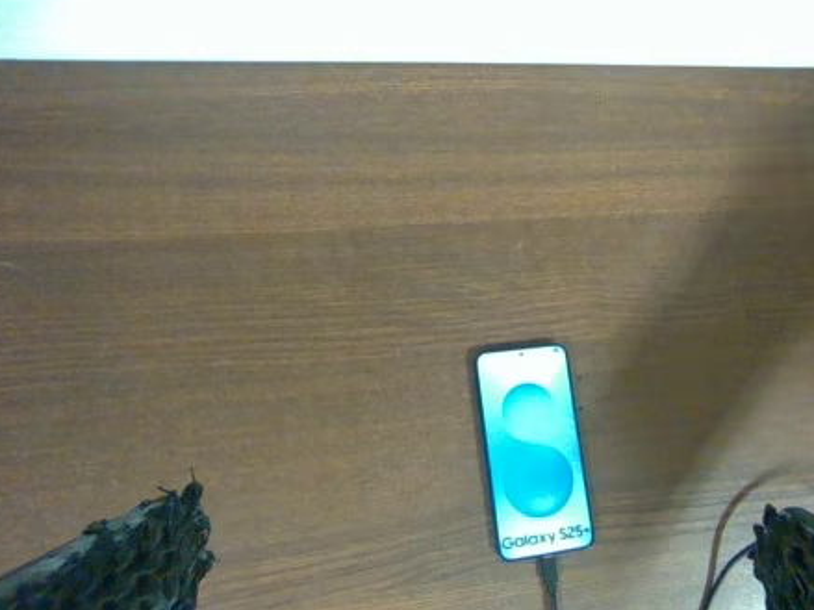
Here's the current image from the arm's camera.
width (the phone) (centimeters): 7.5
